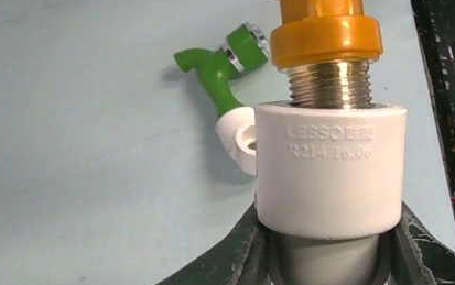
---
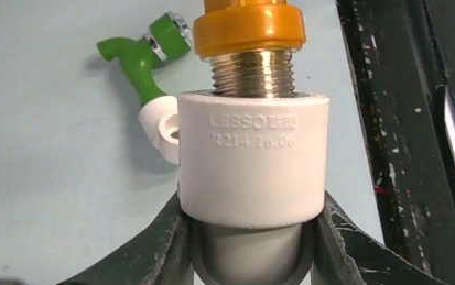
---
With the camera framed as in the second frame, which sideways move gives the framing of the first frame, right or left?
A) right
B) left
B
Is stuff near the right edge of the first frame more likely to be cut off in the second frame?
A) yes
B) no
B
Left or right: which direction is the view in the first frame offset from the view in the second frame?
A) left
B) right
A
